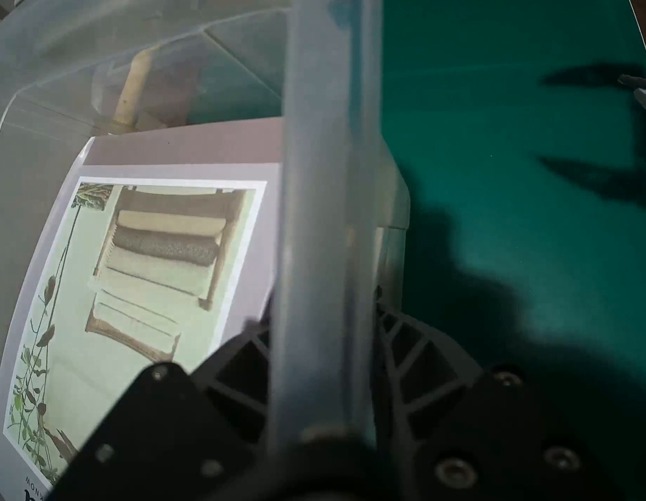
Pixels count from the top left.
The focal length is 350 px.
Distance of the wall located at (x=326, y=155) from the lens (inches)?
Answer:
2.9 in.
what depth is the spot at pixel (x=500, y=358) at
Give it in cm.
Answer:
29.5 cm.
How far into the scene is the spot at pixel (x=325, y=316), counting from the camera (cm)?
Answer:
7.3 cm.
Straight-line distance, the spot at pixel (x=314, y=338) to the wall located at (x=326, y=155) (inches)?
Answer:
1.6 in.
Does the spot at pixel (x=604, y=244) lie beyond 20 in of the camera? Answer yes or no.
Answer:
No.
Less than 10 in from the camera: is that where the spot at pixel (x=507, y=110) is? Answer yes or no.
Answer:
No.
